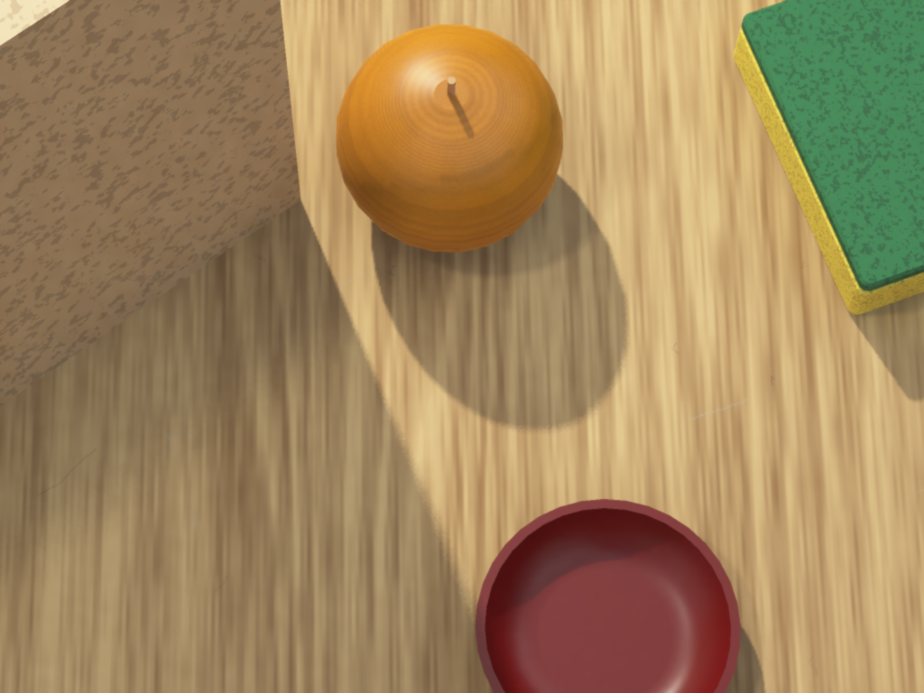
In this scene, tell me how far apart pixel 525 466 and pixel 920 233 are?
0.490 ft

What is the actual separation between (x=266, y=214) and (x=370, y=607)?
13.7 cm

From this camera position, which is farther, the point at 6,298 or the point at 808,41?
the point at 808,41

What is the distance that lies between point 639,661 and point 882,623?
3.15 inches

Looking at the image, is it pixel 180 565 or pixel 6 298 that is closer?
pixel 6 298

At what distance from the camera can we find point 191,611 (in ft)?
2.71

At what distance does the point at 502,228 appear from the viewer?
831 millimetres

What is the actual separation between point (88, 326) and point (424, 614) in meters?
0.14

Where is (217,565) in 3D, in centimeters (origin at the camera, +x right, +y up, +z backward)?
(-7.8, -7.0, -83.0)

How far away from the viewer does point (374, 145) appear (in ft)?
2.68

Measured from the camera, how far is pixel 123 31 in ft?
2.25

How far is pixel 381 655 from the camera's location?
82.2 cm

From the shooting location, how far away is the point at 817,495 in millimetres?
842

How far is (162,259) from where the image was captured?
2.740 ft

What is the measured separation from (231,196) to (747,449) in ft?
0.61

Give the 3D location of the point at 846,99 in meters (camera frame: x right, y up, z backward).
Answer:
(0.127, 0.082, -0.856)

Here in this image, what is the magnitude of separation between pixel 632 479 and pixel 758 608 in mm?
58

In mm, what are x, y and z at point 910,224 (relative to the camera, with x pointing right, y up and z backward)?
(146, 40, -842)

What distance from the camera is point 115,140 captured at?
0.74m

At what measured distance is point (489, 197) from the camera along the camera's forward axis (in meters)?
0.82
